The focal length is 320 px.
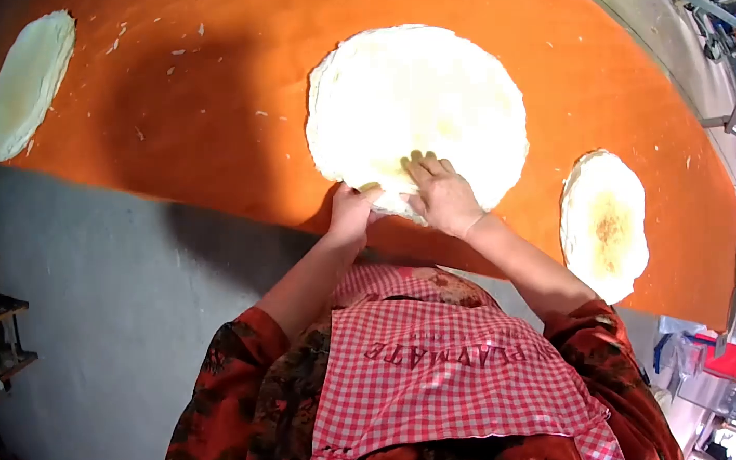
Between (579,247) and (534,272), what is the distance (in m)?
0.37

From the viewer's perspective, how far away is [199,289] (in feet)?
3.93

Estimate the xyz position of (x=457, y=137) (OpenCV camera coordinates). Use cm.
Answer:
(16.0, -17.1, 54.9)

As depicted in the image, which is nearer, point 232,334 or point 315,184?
point 232,334

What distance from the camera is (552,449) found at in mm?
141

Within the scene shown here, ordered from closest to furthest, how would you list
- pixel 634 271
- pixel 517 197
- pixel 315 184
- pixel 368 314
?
1. pixel 368 314
2. pixel 315 184
3. pixel 517 197
4. pixel 634 271

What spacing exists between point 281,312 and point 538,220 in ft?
1.81

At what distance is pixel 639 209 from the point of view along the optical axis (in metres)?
0.69

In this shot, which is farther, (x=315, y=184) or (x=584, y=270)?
(x=584, y=270)

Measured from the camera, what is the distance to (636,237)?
688mm

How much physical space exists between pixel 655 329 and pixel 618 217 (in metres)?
2.47

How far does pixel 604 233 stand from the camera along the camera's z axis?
2.139 ft

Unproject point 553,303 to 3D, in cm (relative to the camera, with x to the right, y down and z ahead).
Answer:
(24.2, 9.3, 36.0)

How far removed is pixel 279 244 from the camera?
116.7 centimetres

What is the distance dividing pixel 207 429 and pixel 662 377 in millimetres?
3804

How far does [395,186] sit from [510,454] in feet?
1.33

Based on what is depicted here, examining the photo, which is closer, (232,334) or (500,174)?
(232,334)

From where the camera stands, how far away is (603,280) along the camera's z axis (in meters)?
0.65

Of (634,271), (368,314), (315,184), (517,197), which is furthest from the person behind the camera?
(634,271)

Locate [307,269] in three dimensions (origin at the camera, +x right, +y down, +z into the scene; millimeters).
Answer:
(-80, 51, 418)

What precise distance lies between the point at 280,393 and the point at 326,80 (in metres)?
0.46

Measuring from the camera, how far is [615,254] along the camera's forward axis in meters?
0.66

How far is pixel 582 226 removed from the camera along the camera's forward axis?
2.065 feet
